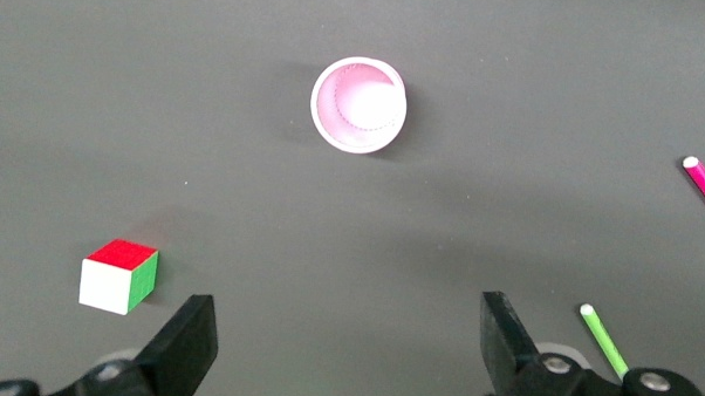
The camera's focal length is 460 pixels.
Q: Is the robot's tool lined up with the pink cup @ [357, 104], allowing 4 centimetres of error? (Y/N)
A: N
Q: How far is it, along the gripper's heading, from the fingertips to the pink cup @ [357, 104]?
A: The pink cup @ [357, 104]: 0.364 metres.
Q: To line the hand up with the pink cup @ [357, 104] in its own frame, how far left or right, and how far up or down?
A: It's 0.014 metres to the left and 0.084 metres up in the gripper's frame.
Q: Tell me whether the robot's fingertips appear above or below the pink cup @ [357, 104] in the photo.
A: The robot's fingertips appear below the pink cup @ [357, 104] in the photo.
